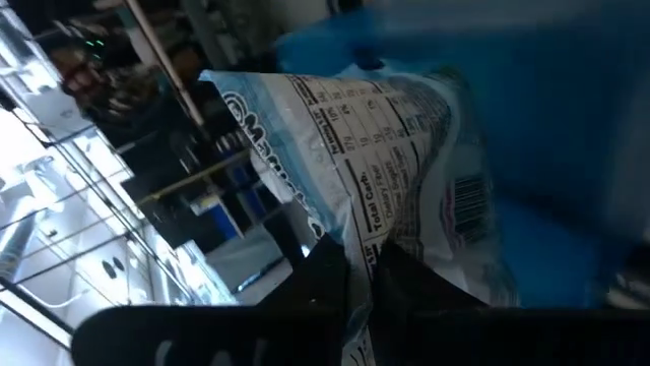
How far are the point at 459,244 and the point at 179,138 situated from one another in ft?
9.018

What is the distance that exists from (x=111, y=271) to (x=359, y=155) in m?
3.888

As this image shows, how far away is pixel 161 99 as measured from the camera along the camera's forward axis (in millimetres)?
2517

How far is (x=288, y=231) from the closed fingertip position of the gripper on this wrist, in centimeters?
407.7

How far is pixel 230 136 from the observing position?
2422 millimetres

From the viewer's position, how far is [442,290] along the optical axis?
0.064 metres

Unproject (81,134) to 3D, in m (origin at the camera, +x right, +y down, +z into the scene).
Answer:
(-2.174, -0.459, 2.877)

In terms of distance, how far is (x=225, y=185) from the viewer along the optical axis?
2.632m

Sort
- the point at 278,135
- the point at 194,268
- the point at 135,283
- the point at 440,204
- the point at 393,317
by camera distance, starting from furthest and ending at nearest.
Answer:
the point at 194,268 → the point at 135,283 → the point at 440,204 → the point at 278,135 → the point at 393,317

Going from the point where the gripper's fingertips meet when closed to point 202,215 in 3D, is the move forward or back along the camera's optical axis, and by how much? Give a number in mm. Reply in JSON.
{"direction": "forward", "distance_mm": 2314}

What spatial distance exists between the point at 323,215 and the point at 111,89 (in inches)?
115.52

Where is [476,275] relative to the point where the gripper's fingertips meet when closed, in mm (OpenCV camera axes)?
(45, 14, 11)

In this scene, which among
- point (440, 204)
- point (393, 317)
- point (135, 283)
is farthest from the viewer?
point (135, 283)

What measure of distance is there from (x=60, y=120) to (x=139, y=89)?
0.934m

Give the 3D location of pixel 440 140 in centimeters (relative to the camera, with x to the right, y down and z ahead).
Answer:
(3.7, -1.5, 10.9)

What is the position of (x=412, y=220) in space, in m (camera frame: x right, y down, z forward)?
(0.028, 0.011, 0.107)

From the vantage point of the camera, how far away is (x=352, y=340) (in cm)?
8.6

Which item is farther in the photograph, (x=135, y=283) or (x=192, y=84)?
(x=135, y=283)

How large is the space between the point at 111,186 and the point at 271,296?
381.5cm

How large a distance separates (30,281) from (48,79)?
1.600 m

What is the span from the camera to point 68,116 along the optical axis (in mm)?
2782

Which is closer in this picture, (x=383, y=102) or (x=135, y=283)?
(x=383, y=102)

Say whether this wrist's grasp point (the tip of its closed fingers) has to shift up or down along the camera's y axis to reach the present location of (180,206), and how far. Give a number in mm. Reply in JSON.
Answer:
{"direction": "down", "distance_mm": 124}

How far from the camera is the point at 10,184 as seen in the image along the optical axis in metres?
2.747

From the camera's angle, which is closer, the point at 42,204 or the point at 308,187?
the point at 308,187

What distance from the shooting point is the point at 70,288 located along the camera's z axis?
2726 millimetres

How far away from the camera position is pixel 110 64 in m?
2.361
